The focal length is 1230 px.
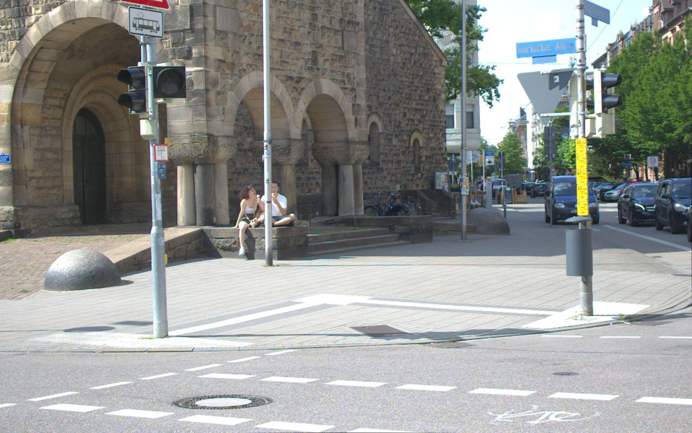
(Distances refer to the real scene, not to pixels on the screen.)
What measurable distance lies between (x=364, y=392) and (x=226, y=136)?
15.8m

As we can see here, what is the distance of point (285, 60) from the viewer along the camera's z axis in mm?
27544

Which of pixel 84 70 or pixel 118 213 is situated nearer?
pixel 84 70

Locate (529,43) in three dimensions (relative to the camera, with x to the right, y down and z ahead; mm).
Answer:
(2476, -2232, 16433)

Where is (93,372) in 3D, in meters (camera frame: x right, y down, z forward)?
(-2.35, 1.50, 11.57)

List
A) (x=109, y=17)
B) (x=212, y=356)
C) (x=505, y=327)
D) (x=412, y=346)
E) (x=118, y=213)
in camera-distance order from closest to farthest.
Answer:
(x=212, y=356), (x=412, y=346), (x=505, y=327), (x=109, y=17), (x=118, y=213)

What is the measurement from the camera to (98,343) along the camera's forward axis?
1388cm

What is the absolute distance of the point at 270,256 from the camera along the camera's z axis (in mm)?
24536

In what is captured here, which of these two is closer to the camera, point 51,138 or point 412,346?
point 412,346

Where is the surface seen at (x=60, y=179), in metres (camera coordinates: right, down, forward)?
(-6.64, -0.75, 28.97)

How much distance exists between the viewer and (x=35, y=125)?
92.9 feet

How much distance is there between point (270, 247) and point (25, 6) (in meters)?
8.38

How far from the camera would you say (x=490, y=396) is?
9.50 meters

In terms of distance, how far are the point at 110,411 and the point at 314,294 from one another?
9183 millimetres

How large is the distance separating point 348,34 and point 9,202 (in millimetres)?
8946

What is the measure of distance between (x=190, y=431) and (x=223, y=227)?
16963 millimetres

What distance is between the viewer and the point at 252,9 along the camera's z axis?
26.4m

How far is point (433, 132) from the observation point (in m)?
52.9

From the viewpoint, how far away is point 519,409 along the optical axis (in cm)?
902

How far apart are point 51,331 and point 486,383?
6.54 metres

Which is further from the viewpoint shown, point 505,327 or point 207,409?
point 505,327

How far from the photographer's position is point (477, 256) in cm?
2460

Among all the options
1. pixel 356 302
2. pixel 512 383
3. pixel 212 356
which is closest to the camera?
pixel 512 383
